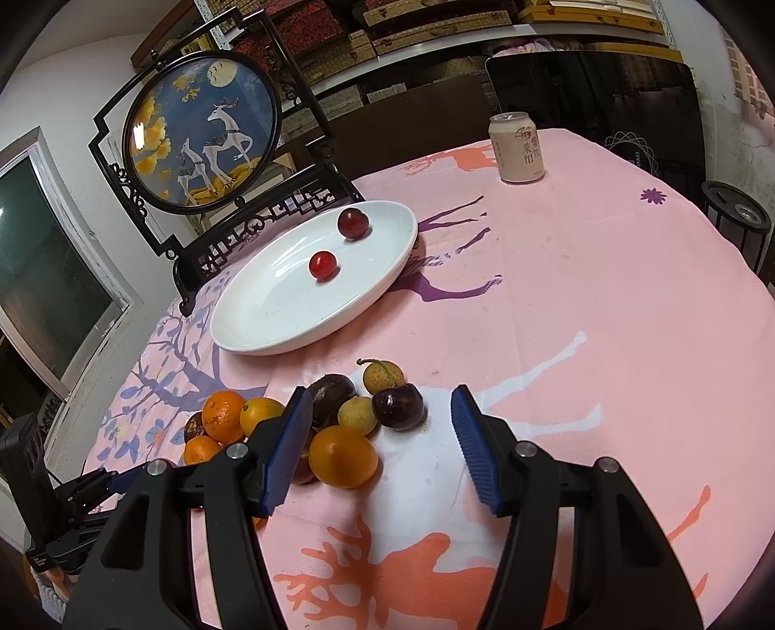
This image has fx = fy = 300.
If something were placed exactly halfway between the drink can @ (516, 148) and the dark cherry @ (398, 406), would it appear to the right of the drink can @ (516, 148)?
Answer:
No
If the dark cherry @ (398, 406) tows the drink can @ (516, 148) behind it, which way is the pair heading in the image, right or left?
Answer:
Left
